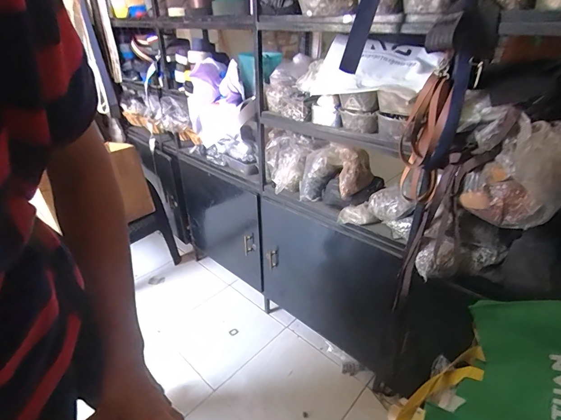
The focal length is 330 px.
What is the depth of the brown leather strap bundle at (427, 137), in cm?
74.0
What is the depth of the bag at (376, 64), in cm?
82.9
